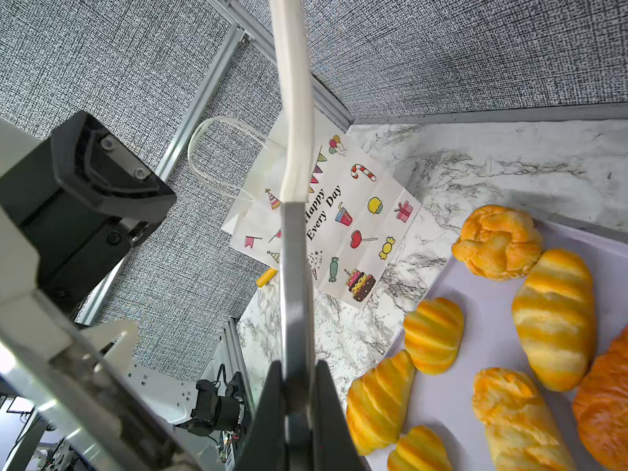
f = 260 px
Prompt: Quick one: depth of the spot at (595, 157)?
(1) 89.7 cm (2) 31.7 cm (3) 18.8 cm (4) 53.3 cm
Response: 2

Prompt: The spot at (297, 439) and the spot at (485, 266): which of them is farther from the lens?
(1) the spot at (297, 439) (2) the spot at (485, 266)
Response: 2

Prompt: Estimate the true distance between the spot at (334, 243) and the spot at (485, 266).
(1) 14.3 cm (2) 20.1 cm
Response: 2

Prompt: In this picture, how far from the camera is the spot at (400, 74)?
(1) 26.9 cm (2) 53.9 cm (3) 108.2 cm
Response: 2

